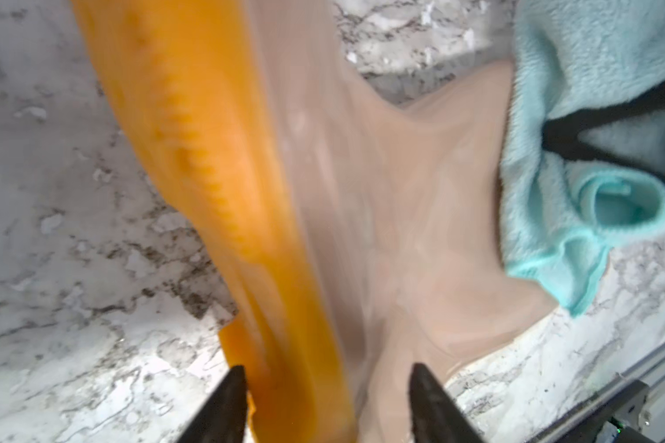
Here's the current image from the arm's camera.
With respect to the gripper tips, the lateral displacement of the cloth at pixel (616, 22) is 13 centimeters right.
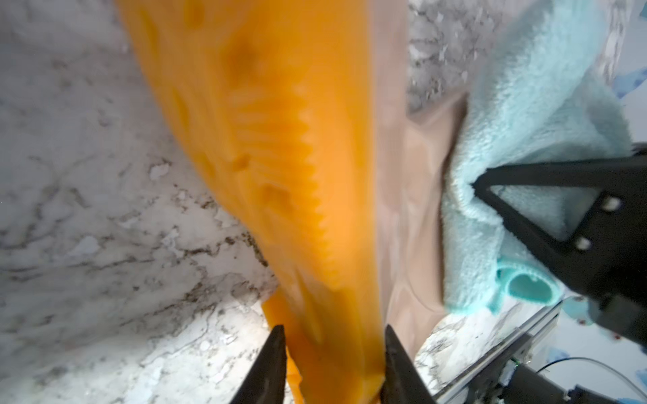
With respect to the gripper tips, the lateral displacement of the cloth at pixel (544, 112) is 12 centimeters right.
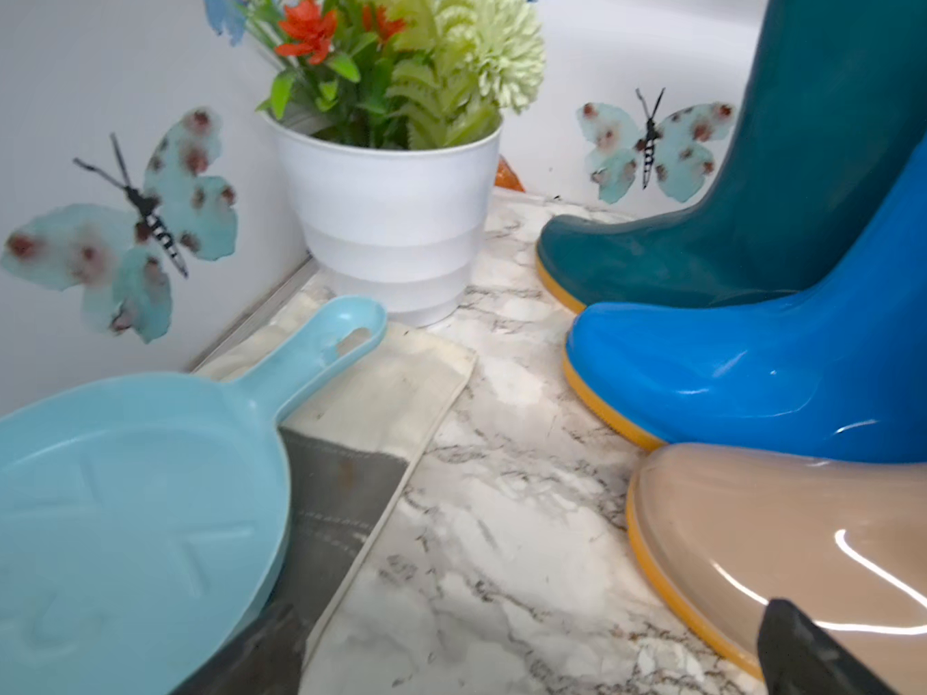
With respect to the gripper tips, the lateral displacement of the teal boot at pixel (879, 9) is 15 centimeters right.
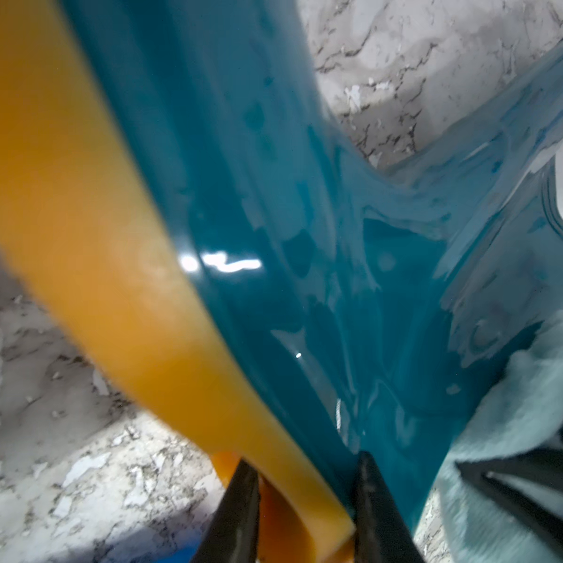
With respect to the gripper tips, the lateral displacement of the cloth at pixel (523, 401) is 10 centimeters right.
